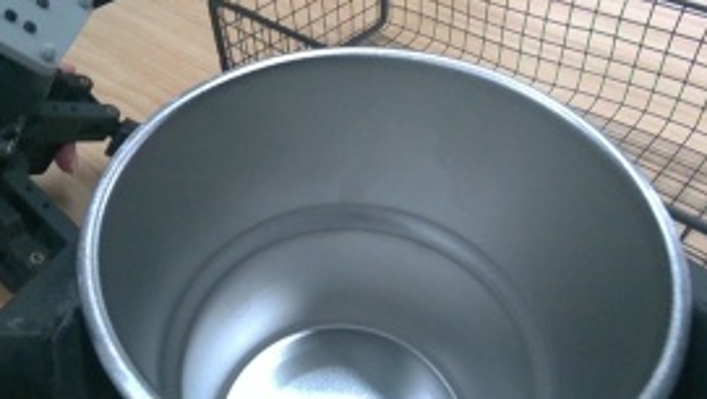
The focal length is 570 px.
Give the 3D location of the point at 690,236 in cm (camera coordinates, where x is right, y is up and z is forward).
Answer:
(15.9, -1.8, 28.0)

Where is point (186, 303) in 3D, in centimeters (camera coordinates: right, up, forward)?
(-2.9, -1.8, 9.7)

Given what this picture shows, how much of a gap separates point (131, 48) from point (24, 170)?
229 mm

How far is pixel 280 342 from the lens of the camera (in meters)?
0.131

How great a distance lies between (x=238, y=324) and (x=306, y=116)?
0.156 feet

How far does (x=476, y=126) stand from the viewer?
99 millimetres

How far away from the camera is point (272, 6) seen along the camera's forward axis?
1.535 feet

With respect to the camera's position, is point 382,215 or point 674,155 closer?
point 382,215

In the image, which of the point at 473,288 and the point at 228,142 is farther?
the point at 473,288

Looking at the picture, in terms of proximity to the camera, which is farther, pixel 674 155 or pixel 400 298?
pixel 674 155

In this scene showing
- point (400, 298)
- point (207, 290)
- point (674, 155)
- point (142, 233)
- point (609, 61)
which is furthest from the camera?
point (609, 61)

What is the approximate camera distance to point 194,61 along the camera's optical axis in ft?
1.358

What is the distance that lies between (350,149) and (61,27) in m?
0.160

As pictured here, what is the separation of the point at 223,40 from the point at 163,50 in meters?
0.134

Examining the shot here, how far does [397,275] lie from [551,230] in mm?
39

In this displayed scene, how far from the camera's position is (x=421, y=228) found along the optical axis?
0.118 metres

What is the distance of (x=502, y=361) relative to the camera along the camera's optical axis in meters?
0.108

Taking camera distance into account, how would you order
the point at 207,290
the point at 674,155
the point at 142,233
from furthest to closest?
the point at 674,155 > the point at 207,290 > the point at 142,233

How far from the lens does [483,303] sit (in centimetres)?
11.3

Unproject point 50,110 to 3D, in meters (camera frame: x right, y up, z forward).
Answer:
(-0.145, 0.042, 0.261)

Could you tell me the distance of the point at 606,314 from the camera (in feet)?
0.279

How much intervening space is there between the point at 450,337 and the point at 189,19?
0.413 metres

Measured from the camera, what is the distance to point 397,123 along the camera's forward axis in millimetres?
103
